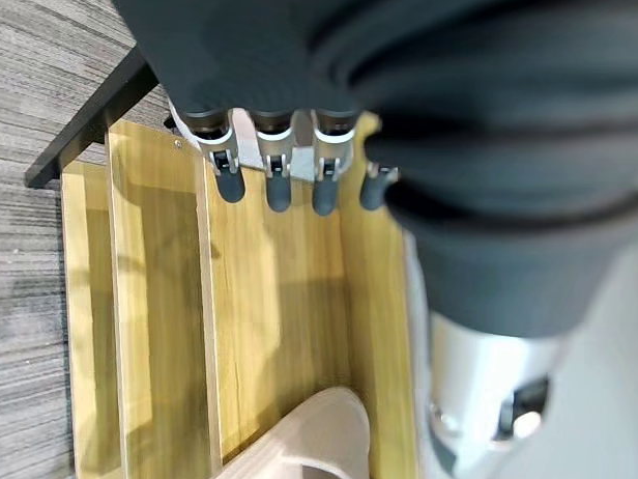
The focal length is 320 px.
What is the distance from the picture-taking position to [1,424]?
0.43 meters

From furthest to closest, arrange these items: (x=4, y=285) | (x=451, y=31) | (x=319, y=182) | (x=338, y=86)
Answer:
1. (x=4, y=285)
2. (x=319, y=182)
3. (x=338, y=86)
4. (x=451, y=31)

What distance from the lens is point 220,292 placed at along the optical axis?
0.25 meters

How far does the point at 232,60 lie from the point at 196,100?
0.85 inches

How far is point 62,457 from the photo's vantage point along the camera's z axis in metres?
0.48

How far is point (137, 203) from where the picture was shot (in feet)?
1.12

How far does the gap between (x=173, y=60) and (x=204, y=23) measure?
0.047 ft

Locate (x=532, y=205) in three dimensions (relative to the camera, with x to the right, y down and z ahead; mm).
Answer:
(28, -4, 42)

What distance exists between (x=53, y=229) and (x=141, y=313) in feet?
0.96

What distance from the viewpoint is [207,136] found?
0.12m

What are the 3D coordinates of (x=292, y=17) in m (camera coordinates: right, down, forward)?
(-0.004, -0.031, 0.048)

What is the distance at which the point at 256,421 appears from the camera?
9.77 inches

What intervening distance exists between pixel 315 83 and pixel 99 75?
2.206 ft

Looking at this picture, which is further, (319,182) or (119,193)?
(119,193)

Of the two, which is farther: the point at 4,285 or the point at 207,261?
the point at 4,285

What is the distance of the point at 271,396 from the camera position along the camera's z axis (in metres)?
0.26

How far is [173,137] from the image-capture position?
370 millimetres

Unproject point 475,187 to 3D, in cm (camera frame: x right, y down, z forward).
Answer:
(2.1, -0.7, 4.4)

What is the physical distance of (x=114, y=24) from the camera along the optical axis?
59.6cm

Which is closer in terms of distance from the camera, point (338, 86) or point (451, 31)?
point (451, 31)

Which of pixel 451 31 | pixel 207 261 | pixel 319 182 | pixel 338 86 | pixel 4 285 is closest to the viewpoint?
pixel 451 31

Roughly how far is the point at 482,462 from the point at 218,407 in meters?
0.22

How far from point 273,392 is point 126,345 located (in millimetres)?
171
